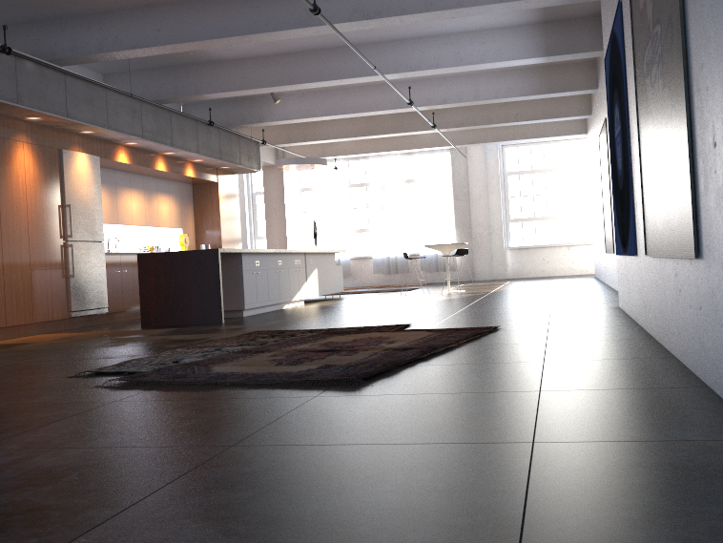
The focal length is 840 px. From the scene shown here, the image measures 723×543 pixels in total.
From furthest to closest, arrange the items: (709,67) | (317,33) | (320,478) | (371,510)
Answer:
(317,33) → (709,67) → (320,478) → (371,510)

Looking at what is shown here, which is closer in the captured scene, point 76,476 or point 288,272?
point 76,476

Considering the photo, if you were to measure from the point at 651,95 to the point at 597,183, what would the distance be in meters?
12.2

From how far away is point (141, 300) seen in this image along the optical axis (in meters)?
11.1

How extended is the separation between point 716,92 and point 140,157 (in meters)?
11.6

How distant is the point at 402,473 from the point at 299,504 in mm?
395

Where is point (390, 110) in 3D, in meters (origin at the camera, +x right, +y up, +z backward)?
(0.54, 2.99, -15.61)

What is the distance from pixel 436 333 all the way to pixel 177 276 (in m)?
4.94

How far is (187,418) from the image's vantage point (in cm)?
382

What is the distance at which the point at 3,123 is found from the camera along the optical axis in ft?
33.6

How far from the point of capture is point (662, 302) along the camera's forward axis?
5.38 meters

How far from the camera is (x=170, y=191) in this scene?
15.8 metres

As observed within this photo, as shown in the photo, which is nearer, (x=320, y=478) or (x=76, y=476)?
(x=320, y=478)

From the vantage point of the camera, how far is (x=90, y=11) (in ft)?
34.2

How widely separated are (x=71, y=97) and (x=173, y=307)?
9.82 ft

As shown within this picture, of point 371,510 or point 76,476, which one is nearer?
point 371,510

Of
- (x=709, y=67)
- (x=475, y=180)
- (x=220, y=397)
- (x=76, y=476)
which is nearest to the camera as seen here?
(x=76, y=476)

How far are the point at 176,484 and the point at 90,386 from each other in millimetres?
2757

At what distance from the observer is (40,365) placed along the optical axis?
675cm

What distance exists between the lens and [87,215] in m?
11.8

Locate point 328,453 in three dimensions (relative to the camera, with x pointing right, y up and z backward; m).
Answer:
(-0.11, -0.63, -2.93)

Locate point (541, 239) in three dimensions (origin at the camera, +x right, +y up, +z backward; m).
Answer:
(5.03, 0.91, -23.59)

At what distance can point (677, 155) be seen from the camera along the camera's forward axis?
13.9 feet
